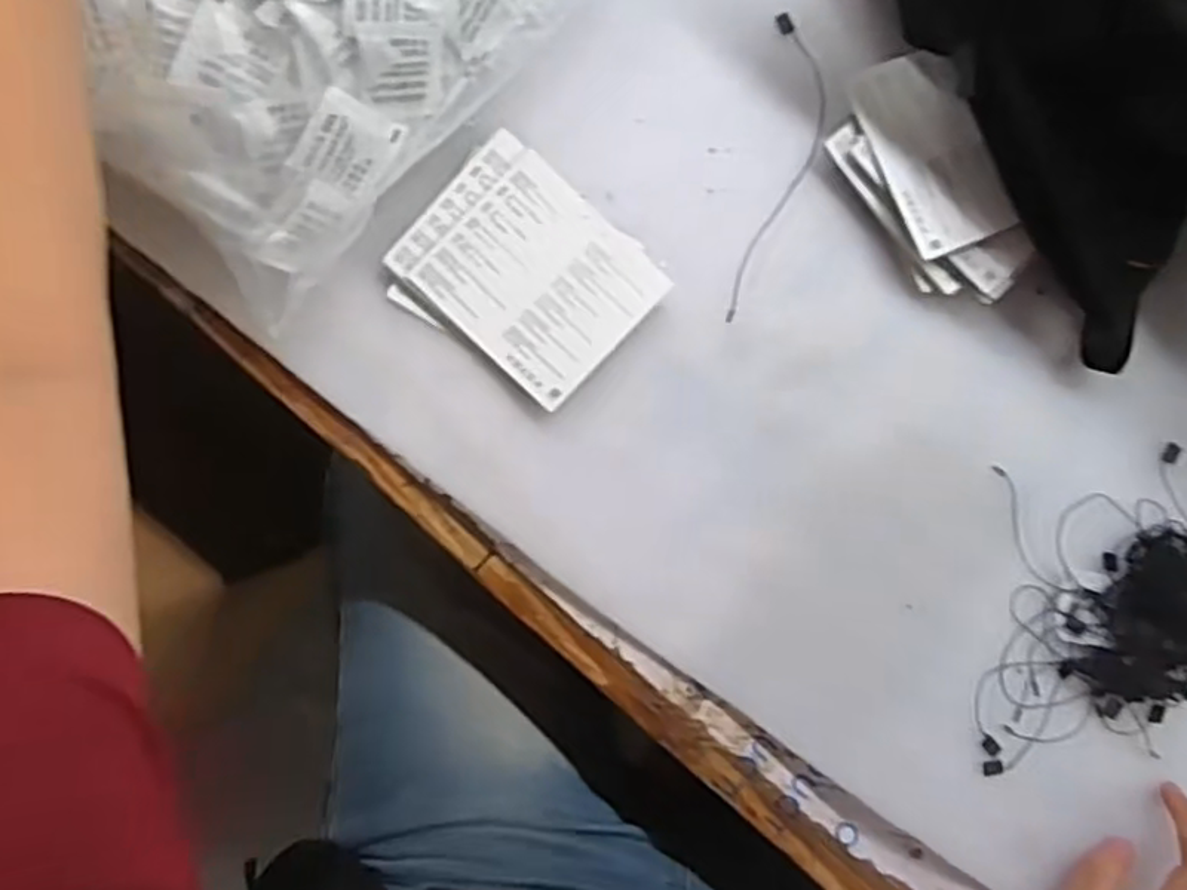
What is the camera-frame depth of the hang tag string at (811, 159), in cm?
46.9
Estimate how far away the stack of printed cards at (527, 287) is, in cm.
45.8
